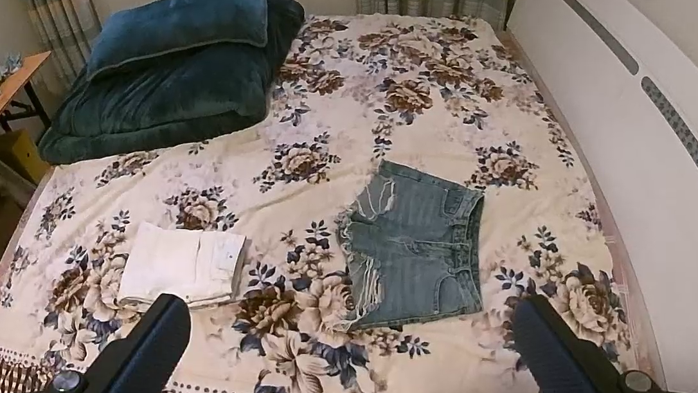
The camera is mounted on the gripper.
Which is the more faraway one, the denim shorts or the bed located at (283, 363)?
Answer:
The denim shorts.
I'm about to grab the denim shorts. How wide is it?
Answer:
30.4 cm.
